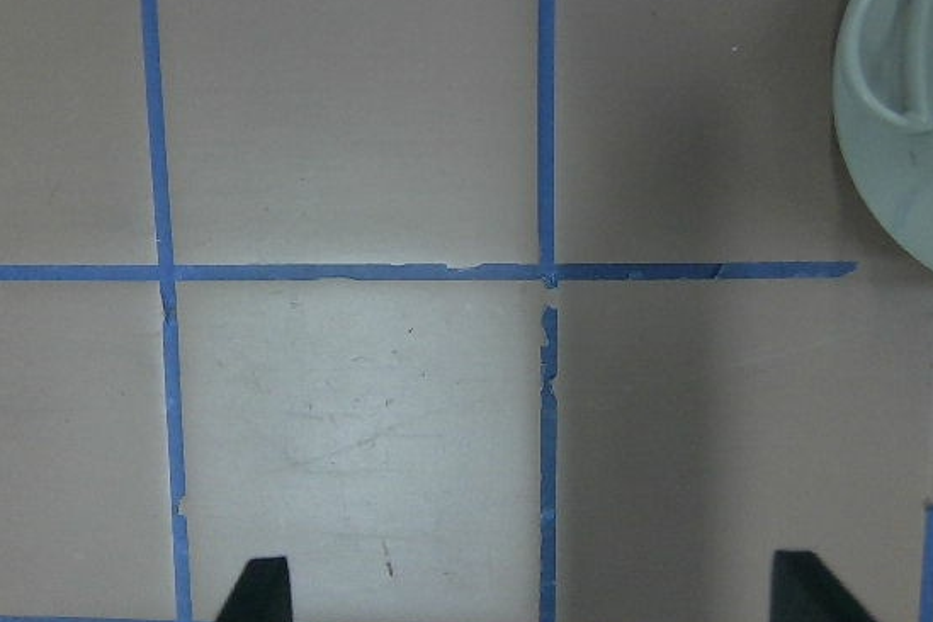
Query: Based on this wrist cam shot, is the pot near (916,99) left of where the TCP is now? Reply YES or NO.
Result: NO
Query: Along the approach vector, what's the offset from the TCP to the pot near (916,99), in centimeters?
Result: 19.9 cm
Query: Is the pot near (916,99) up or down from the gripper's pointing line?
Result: up
